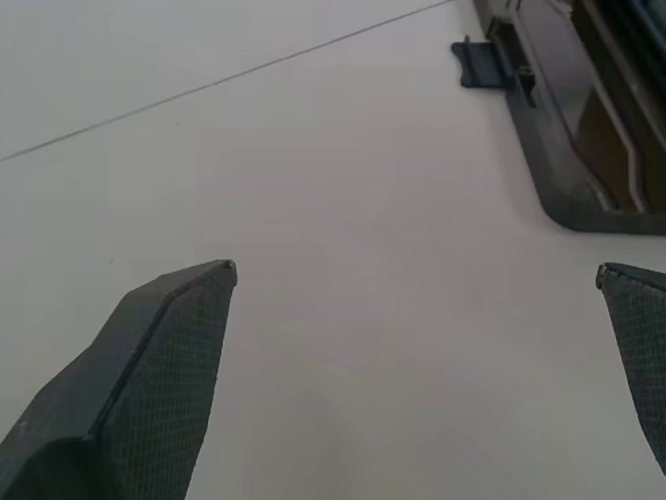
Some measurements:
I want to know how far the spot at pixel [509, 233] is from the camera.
roughly 19.9 centimeters
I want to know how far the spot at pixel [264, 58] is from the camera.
roughly 24.3 centimeters
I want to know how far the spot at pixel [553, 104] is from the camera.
roughly 24.5 centimeters
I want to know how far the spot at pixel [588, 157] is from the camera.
roughly 22.4 centimeters
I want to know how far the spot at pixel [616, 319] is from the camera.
roughly 9.2 centimeters
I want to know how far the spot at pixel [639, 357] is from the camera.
roughly 8.5 centimeters
